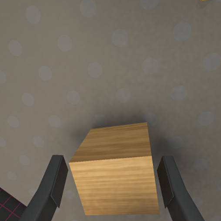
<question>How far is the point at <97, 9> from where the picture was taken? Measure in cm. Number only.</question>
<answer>11.4</answer>
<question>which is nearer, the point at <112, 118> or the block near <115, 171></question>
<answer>block near <115, 171></answer>
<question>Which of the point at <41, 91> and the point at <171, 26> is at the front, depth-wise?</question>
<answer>point at <171, 26></answer>
